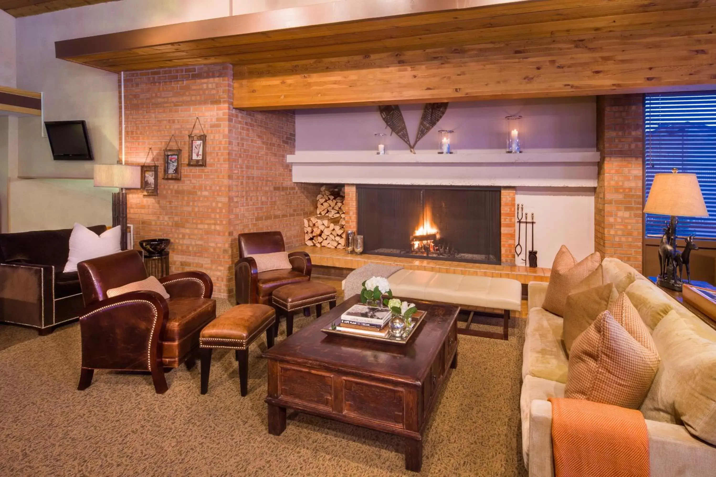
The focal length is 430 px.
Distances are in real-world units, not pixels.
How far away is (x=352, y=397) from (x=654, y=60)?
361 centimetres

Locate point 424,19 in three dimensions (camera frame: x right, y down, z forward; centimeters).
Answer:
(53, -174, 339)

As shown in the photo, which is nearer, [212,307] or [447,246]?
[212,307]

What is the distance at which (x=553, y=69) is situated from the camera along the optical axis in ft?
12.2

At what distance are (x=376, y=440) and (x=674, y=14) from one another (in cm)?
367

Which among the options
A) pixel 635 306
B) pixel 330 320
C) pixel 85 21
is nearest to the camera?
pixel 635 306

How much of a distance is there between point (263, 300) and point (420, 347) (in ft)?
6.81

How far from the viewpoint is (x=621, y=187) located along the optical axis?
4.29 meters

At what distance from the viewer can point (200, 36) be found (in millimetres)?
3938

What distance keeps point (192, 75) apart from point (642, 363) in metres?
5.11

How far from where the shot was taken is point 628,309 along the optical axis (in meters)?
1.75

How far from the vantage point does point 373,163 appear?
216 inches

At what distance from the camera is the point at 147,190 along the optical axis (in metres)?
5.30

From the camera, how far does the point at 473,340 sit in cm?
361

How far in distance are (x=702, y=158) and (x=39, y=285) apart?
627cm

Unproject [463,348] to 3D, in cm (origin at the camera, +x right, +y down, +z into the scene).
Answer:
(86, 89, 344)

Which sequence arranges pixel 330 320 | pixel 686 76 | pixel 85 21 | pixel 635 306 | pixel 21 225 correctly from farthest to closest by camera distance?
1. pixel 21 225
2. pixel 85 21
3. pixel 686 76
4. pixel 330 320
5. pixel 635 306

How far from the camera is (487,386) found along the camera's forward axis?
279cm

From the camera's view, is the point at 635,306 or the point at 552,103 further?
the point at 552,103

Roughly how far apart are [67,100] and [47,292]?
10.5 ft

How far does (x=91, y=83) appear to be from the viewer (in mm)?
5492

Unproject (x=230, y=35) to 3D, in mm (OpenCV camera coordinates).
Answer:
(-1161, -1845, 3869)

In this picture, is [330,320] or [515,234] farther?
[515,234]
